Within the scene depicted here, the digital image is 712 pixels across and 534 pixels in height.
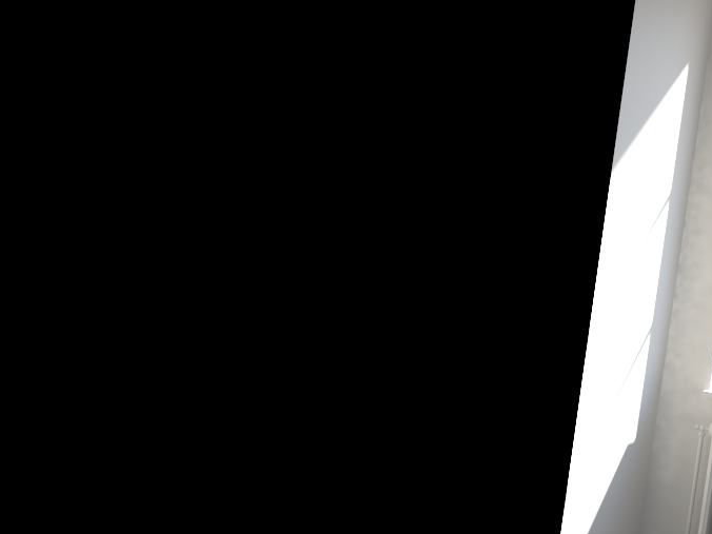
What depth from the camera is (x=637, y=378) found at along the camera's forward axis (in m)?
3.13

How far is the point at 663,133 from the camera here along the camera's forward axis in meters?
3.03

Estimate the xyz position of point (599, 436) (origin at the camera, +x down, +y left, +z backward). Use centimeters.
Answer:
(53, -76, -284)

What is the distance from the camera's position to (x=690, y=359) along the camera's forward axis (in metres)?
3.36

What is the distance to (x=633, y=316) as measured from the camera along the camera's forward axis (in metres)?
2.99

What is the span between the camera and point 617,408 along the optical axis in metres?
2.97

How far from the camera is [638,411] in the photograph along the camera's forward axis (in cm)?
319

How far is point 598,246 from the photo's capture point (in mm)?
2015

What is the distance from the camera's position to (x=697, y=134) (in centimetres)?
341

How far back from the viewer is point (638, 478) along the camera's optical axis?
3295mm
